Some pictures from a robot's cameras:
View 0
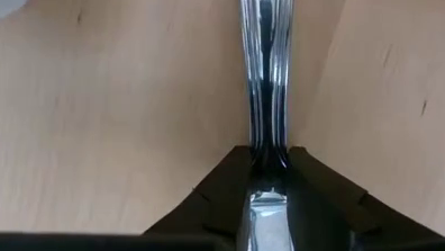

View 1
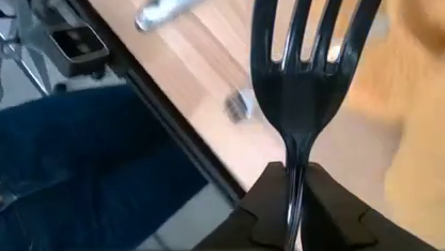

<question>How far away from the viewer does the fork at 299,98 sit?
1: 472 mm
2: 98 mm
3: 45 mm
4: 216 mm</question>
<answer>2</answer>
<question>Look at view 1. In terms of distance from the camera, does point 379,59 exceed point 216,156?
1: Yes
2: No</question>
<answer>2</answer>
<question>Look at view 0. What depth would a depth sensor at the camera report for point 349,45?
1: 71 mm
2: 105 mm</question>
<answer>2</answer>
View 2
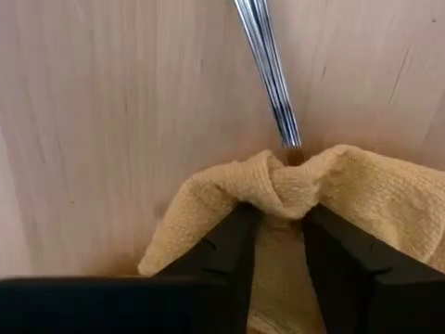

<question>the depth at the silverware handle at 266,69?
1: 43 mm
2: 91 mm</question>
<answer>2</answer>
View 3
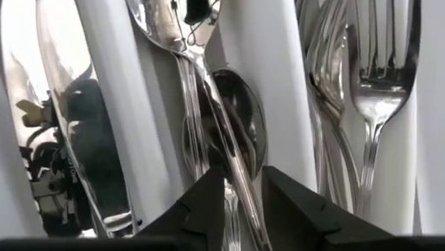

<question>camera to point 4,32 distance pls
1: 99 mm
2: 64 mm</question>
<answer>1</answer>
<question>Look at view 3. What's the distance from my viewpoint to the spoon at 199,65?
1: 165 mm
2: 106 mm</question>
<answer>2</answer>
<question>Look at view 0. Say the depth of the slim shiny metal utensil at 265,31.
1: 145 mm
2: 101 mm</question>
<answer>2</answer>
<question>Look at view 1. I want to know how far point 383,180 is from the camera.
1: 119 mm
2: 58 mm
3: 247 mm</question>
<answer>3</answer>
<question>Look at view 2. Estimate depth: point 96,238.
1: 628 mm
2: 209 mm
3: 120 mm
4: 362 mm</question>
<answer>3</answer>
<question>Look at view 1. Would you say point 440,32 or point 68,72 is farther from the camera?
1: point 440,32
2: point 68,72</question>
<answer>2</answer>
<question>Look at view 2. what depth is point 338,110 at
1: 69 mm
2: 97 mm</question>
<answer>2</answer>
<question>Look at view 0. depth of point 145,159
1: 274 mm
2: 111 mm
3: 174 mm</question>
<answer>2</answer>
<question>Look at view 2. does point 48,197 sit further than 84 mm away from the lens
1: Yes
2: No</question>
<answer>1</answer>
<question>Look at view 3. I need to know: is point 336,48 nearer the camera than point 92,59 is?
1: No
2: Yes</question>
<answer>1</answer>
